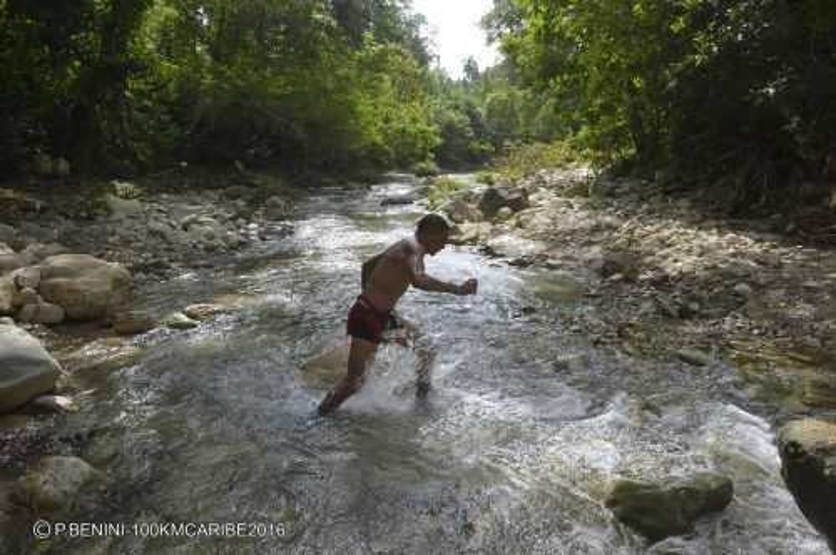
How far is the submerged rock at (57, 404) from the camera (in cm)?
416.0
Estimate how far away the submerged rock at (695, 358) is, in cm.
512.1
